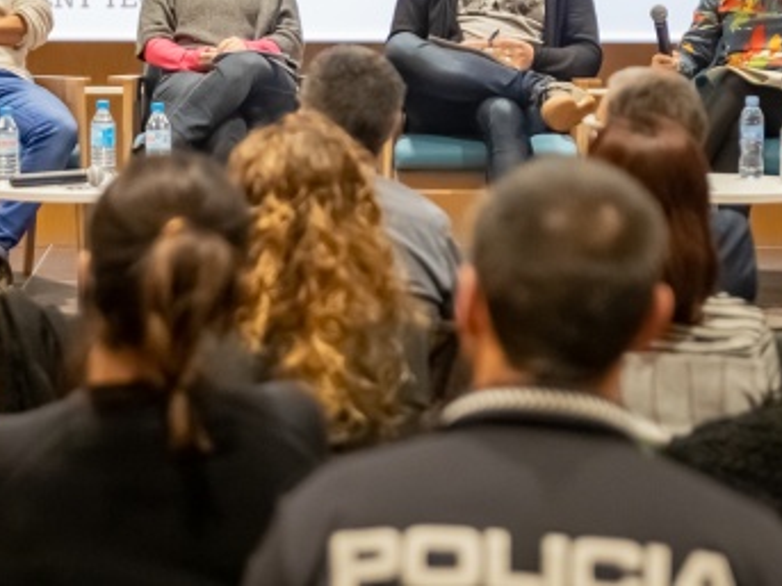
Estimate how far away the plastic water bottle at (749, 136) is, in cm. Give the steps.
Endpoints: (751, 95), (751, 178)
Physical size ≈ 22.0 cm
Apparent size = 178 - 95 = 83 px
Focal length ≈ 2040 px
Distance = focal length × physical size / apparent size = 2040 × 22.0 / 83 = 540.7 cm
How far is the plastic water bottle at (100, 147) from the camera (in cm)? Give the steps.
Endpoints: (103, 98), (101, 186)
Physical size ≈ 22.8 cm
Apparent size = √((103 - 101)² + (186 - 98)²) = 88 px
Distance = focal length × physical size / apparent size = 2040 × 22.8 / 88 = 528.5 cm
